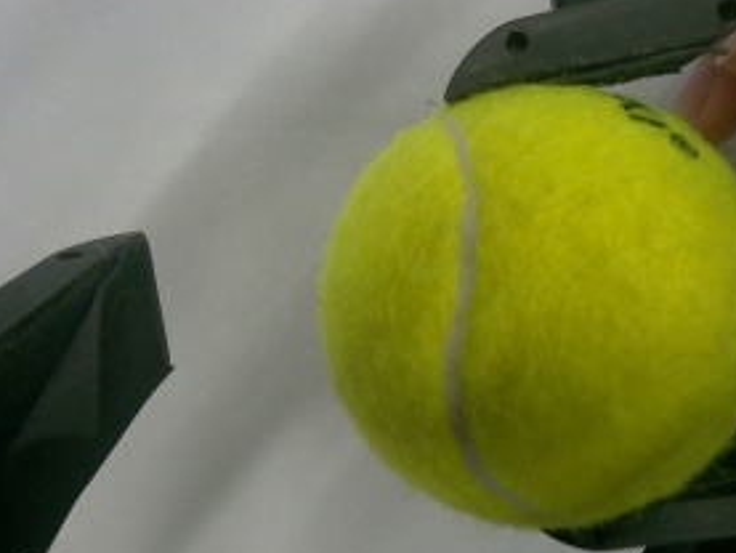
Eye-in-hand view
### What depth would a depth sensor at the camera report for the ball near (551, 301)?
6 centimetres

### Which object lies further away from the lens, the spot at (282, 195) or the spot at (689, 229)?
the spot at (282, 195)

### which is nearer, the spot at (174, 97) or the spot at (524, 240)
the spot at (524, 240)

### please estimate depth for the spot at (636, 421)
6 centimetres

